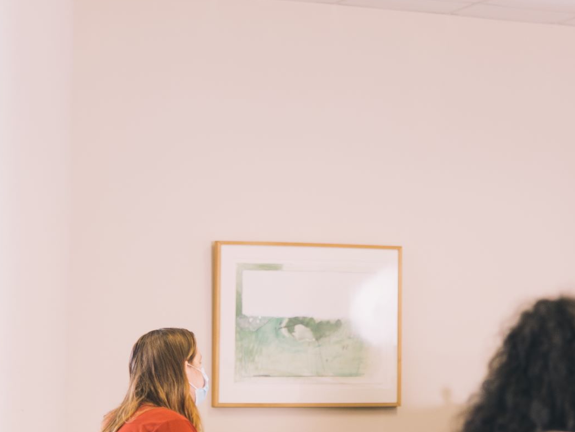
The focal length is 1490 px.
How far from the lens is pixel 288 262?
24.6 feet

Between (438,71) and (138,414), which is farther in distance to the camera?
(438,71)

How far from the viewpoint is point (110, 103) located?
728 cm

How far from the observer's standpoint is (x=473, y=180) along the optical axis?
797 centimetres

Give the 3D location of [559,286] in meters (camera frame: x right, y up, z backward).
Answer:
(1.48, -0.38, -8.10)

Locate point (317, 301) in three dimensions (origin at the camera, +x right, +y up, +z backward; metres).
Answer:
(0.15, -0.43, -7.52)

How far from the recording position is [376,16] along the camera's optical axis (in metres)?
7.83

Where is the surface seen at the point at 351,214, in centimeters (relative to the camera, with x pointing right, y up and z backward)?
(33, 1, -769)

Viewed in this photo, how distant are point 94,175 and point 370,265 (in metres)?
1.51

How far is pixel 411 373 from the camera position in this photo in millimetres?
7736

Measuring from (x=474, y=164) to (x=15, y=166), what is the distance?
261cm

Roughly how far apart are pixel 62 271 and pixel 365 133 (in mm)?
1876

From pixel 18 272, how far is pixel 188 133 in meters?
1.28

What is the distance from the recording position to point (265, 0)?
761cm

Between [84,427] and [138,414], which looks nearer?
[138,414]

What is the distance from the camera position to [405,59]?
7875 mm

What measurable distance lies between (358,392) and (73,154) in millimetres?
1876

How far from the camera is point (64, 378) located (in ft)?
22.1

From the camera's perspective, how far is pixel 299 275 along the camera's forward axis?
751 centimetres

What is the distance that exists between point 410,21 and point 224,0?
40.9 inches
